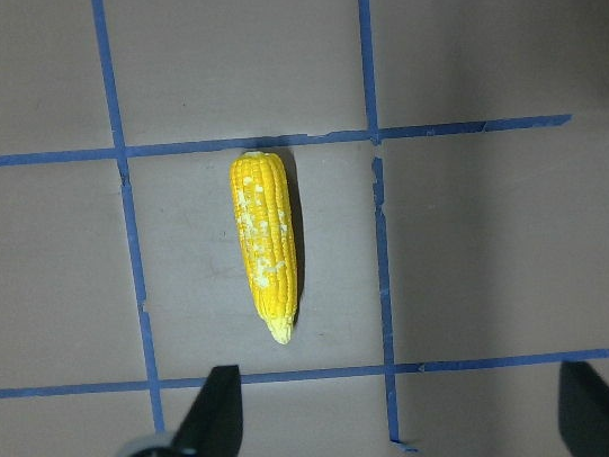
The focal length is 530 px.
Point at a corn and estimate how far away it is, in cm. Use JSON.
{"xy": [258, 180], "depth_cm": 44.4}
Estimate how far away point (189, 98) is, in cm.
47.4
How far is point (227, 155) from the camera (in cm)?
48.4
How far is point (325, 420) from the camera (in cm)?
53.4
